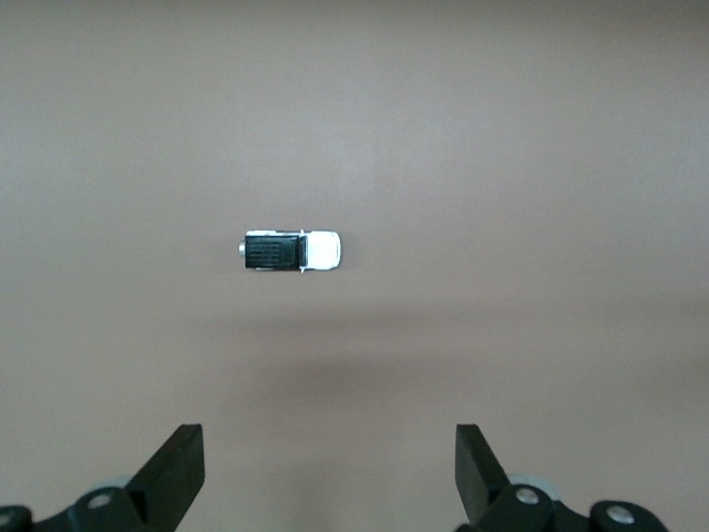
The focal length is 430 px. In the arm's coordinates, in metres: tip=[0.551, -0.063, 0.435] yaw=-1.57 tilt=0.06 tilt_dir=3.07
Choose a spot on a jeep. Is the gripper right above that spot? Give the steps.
Jeep: at (291, 249)
Spot straight below the gripper: (352, 268)
Offset right in the picture ≈ -0.078 m
Offset up in the picture ≈ 0.031 m
Picture right, in the arm's axes = (cos(yaw), sin(yaw)) = (cos(-1.57), sin(-1.57)) = (0.001, -1.000)
Picture up, in the arm's axes = (-sin(yaw), cos(yaw)) = (1.000, 0.001)
Move = offset right · picture right + offset up · picture up = -0.078 · (0.001, -1.000) + 0.031 · (1.000, 0.001) = (0.031, 0.078) m
New position = tip + move = (0.551, -0.063) + (0.031, 0.078) = (0.582, 0.015) m
Distance to move = √(0.031² + 0.078²) = 0.084 m
Lined up (within 0.02 m)? 0.084 ≥ 0.02, so no
